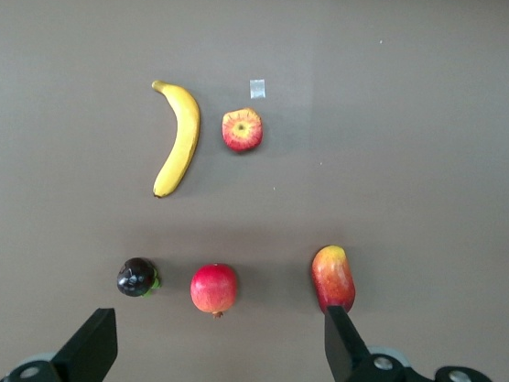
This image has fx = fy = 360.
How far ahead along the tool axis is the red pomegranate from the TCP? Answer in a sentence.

The approach depth from the fingertips to the red pomegranate is about 0.375 m.

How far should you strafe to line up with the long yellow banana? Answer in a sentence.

Seen from the wrist camera, the long yellow banana is offset from the fingertips by 0.087 m to the left.

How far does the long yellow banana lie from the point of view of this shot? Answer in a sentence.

The long yellow banana has a depth from the camera of 0.563 m.

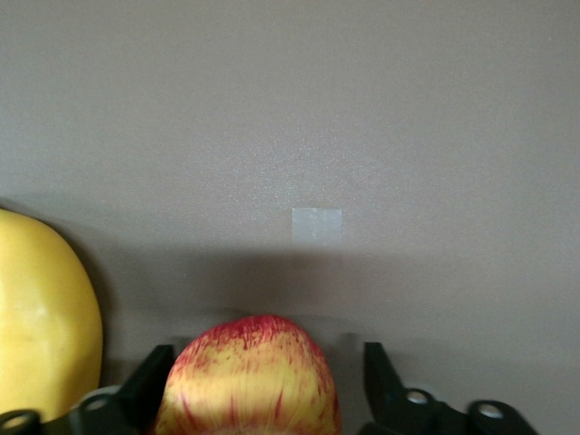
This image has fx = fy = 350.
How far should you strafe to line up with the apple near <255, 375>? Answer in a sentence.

Seen from the wrist camera, the apple near <255, 375> is offset from the fingertips by 0.002 m to the left.

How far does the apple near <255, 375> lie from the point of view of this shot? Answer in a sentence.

The apple near <255, 375> has a depth from the camera of 0.117 m.

